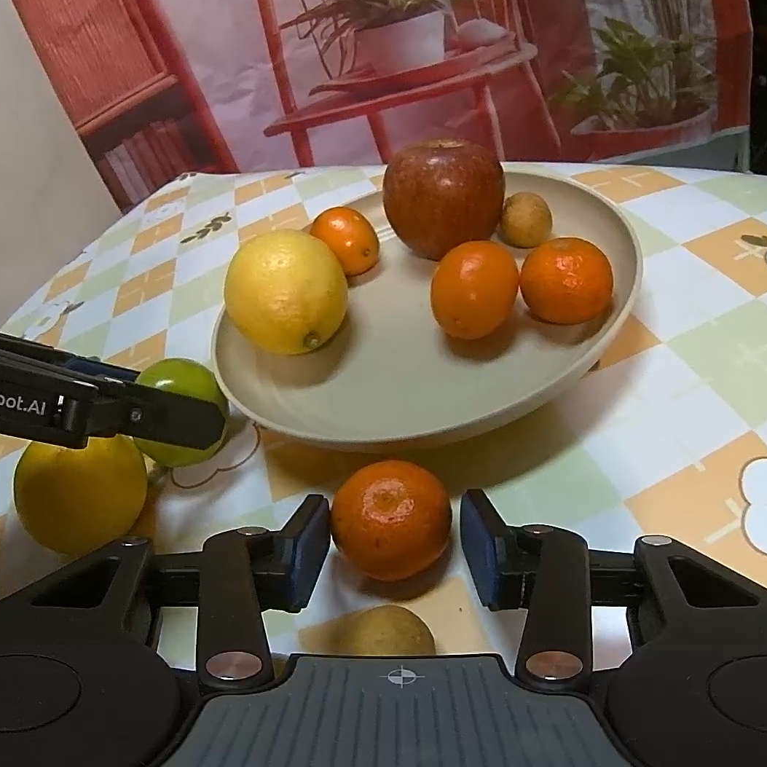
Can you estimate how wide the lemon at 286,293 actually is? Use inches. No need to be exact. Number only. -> 2
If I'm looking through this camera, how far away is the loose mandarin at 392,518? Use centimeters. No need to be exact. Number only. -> 13
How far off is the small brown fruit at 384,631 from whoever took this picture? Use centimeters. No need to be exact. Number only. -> 13
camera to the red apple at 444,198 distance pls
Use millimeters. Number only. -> 238
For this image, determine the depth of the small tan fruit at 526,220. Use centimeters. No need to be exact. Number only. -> 25
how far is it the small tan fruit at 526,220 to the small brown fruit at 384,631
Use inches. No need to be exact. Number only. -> 8
